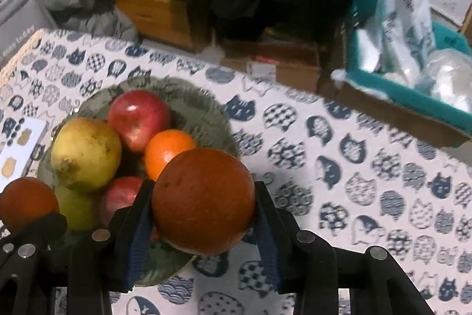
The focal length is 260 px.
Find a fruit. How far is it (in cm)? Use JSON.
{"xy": [203, 197], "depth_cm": 9.0}
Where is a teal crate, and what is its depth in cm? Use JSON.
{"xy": [363, 4], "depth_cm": 42.5}
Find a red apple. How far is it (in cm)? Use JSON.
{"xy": [138, 115], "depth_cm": 26.8}
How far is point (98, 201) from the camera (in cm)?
23.2
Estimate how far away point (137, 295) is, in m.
0.217
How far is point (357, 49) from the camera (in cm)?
36.9
